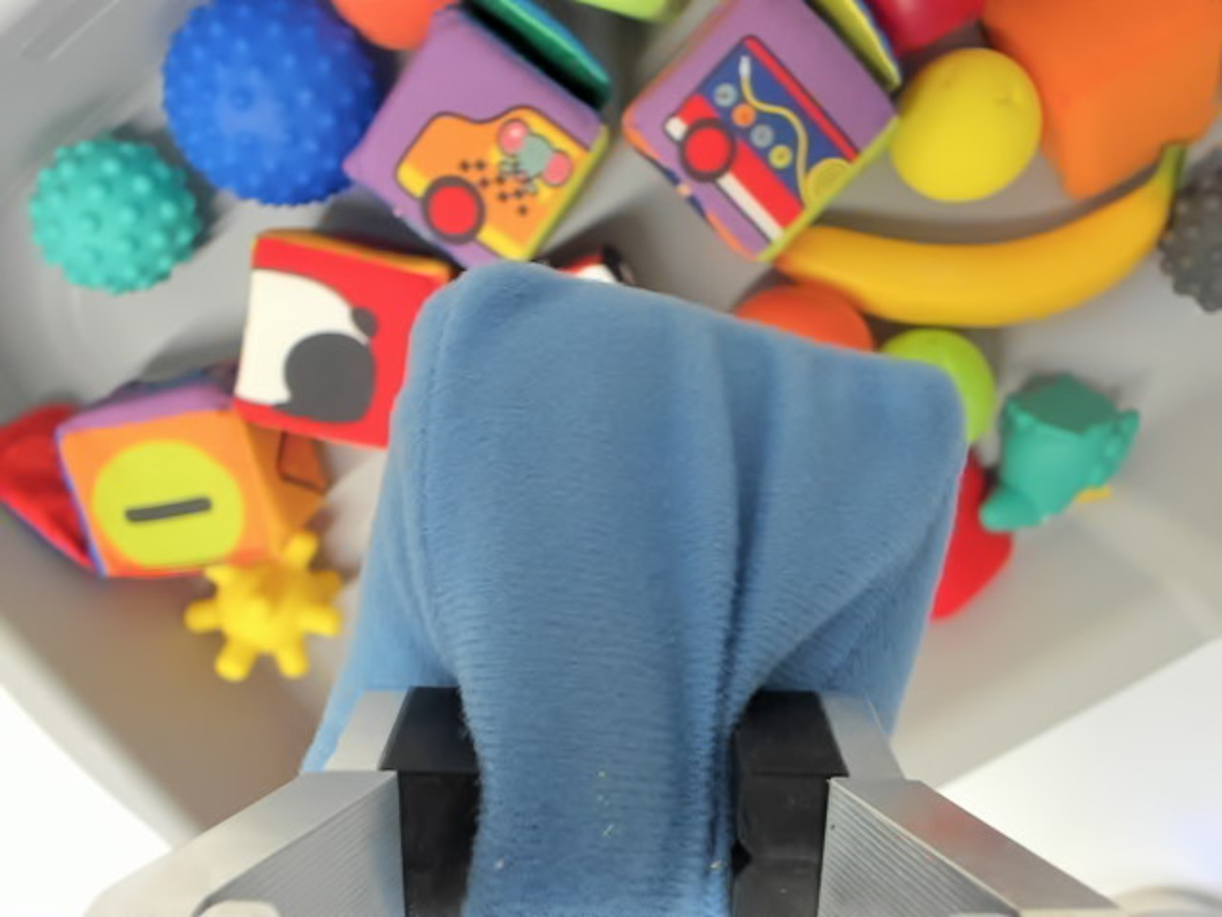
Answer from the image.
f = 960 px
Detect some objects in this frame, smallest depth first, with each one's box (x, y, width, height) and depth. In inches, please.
soft toy block: [346, 8, 261, 258], 14.8 in
soft toy block: [624, 0, 270, 262], 14.8 in
blue spiky ball: [162, 0, 218, 204], 15.0 in
orange block: [983, 0, 239, 197], 15.5 in
yellow ball: [890, 48, 153, 155], 15.6 in
soft toy block: [235, 231, 218, 216], 15.7 in
teal spiky ball: [31, 139, 169, 155], 16.4 in
orange ball: [735, 283, 139, 69], 16.6 in
yellow toy banana: [775, 147, 411, 180], 16.9 in
soft toy block: [57, 371, 270, 206], 17.0 in
teal rubber toy: [980, 374, 160, 157], 17.1 in
green ball: [880, 329, 117, 114], 17.2 in
yellow gear-shaped toy: [185, 531, 157, 151], 18.5 in

